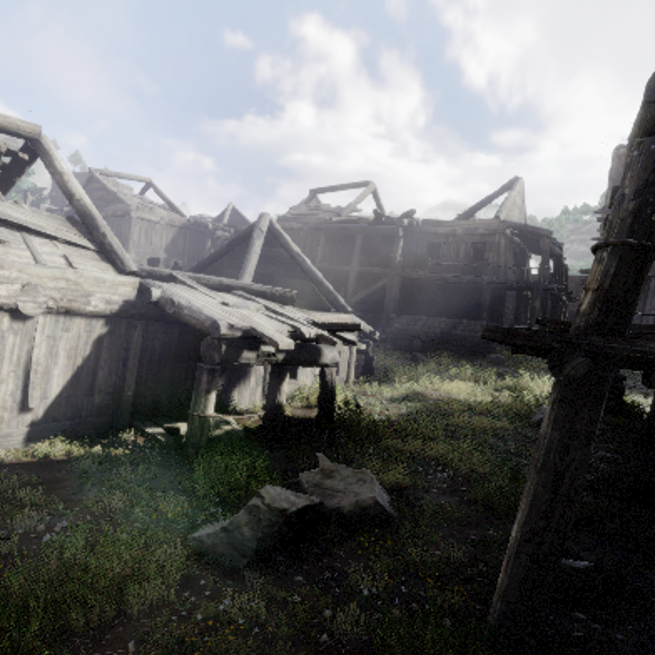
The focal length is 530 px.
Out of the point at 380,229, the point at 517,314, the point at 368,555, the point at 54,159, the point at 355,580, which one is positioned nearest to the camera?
the point at 355,580

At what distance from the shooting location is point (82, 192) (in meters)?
11.6

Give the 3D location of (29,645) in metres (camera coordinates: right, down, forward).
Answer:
(-2.28, 2.44, 3.84)

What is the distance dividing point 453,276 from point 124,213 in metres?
22.0

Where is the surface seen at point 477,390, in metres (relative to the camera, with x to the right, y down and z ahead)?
(5.20, 2.25, 19.57)

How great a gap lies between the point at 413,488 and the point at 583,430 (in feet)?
17.5

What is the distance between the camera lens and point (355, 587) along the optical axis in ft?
20.0

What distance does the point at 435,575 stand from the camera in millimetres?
6639

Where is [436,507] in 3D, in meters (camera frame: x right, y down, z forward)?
(1.70, 2.87, 8.68)

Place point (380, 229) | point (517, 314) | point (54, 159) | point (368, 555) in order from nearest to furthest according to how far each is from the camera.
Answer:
1. point (368, 555)
2. point (54, 159)
3. point (380, 229)
4. point (517, 314)

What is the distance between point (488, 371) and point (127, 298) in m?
15.1

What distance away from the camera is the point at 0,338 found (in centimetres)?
841

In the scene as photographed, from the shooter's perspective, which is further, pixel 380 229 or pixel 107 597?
pixel 380 229

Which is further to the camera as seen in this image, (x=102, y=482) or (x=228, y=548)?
(x=102, y=482)

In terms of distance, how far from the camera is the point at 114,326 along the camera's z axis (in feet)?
33.9

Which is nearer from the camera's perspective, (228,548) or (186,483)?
(228,548)

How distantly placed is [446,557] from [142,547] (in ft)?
12.2

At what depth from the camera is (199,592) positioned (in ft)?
18.2

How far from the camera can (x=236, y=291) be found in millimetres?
13189

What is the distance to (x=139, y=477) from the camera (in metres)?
8.15

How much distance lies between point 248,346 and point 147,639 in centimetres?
627

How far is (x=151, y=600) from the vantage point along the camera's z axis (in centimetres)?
516

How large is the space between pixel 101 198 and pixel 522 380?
101 ft
